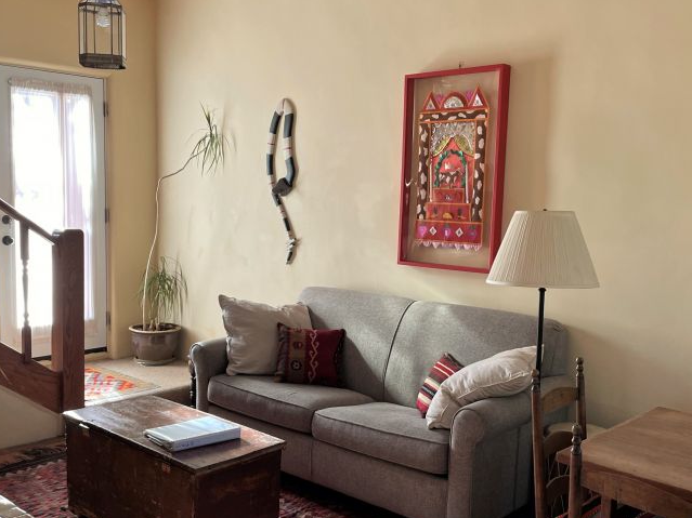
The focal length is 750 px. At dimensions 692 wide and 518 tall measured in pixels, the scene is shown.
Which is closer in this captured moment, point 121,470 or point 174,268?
point 121,470

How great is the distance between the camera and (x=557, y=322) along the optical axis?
140 inches

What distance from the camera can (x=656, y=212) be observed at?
10.8ft

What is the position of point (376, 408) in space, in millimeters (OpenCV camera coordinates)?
(144, 710, 3540)

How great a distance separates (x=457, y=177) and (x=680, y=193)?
3.71 feet

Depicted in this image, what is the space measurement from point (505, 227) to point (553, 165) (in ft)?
1.29

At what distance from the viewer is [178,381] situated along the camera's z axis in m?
5.26

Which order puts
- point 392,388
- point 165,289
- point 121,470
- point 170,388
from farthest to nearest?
point 165,289, point 170,388, point 392,388, point 121,470

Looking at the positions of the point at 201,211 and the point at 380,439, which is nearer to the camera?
the point at 380,439

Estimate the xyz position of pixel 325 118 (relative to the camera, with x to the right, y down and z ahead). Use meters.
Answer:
(-0.13, -0.87, 4.65)

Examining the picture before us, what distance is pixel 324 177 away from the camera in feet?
15.4

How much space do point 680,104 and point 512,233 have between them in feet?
3.46

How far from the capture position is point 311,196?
188 inches

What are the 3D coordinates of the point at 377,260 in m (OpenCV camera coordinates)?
(0.18, 0.01, 4.41)

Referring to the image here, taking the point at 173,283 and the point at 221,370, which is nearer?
the point at 221,370

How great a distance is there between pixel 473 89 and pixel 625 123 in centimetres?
82

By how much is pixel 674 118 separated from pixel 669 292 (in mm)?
748

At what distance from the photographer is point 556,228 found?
274cm

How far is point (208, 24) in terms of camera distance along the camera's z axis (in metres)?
5.49

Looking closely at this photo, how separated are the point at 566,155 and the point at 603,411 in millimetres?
1216

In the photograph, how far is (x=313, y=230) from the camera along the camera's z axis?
4787 millimetres

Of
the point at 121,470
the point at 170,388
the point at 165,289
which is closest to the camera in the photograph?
the point at 121,470

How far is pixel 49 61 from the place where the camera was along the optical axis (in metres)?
5.38
